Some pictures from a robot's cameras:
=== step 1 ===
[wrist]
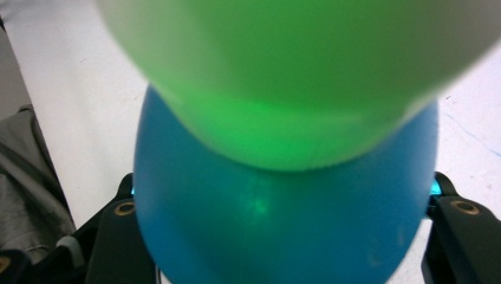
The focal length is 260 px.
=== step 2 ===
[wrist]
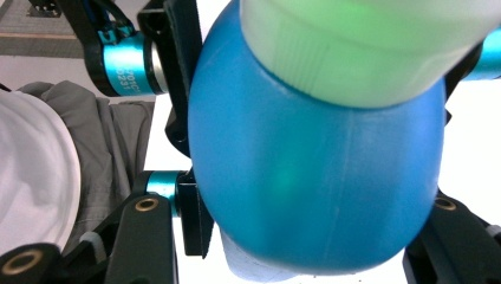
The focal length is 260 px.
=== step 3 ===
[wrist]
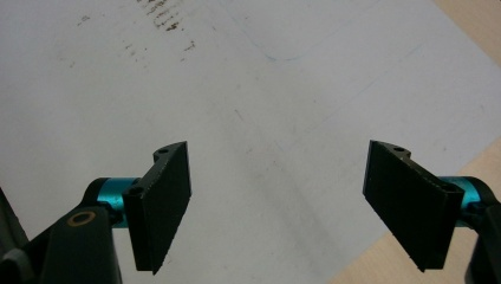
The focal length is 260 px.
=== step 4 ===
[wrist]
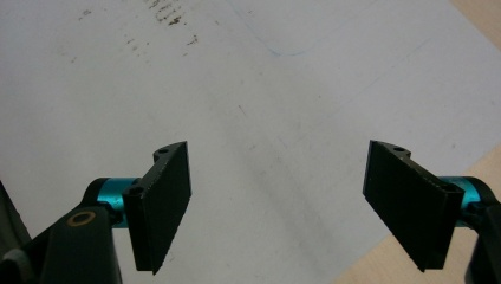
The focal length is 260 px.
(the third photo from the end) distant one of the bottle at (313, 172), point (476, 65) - Point (476, 65)
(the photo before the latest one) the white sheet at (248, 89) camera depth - 27.8 cm
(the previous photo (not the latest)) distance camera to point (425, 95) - 27.6 cm
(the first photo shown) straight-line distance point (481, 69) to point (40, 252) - 42.0 cm
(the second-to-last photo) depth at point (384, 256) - 24.5 cm
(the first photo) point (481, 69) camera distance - 22.4 cm
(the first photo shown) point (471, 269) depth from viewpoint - 6.0 cm
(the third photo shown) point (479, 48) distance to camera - 28.6 cm
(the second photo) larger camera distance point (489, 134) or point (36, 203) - Point (489, 134)
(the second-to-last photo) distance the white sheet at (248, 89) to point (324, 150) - 10.3 cm
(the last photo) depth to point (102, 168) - 25.9 cm
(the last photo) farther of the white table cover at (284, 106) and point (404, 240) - The white table cover at (284, 106)
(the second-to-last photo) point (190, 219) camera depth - 25.2 cm
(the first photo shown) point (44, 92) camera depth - 25.7 cm
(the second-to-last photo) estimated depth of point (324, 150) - 26.5 cm
